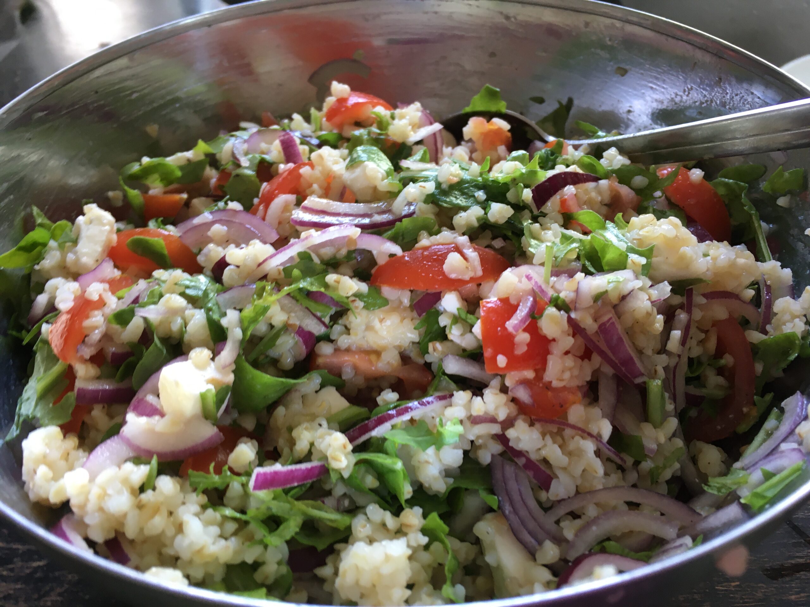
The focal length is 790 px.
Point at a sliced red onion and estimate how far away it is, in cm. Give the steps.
Pixel: (625, 496)
Endpoints: (554, 504), (700, 516)
Size in pixels = √((700 − 554)² + (516 − 504)²) = 146 px
Actual size ≈ 4.5 cm
Distance = focal length × actual size ÷ size in pixels = 790 × 4.5 ÷ 146 = 24.3 cm
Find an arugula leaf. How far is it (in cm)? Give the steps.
Pixel: (267, 386)
Endpoints: (232, 389), (342, 379)
Size in pixels = √((342 − 232)² + (389 − 379)²) = 110 px
Actual size ≈ 3.6 cm
Distance = focal length × actual size ÷ size in pixels = 790 × 3.6 ÷ 110 = 25.9 cm
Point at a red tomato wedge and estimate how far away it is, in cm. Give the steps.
Pixel: (434, 269)
Endpoints: (371, 277), (508, 264)
Size in pixels = √((508 − 371)² + (277 − 264)²) = 138 px
Actual size ≈ 4.7 cm
Distance = focal length × actual size ÷ size in pixels = 790 × 4.7 ÷ 138 = 26.9 cm
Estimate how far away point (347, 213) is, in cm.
29.0
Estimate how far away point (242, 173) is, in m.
0.324
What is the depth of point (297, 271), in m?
0.269
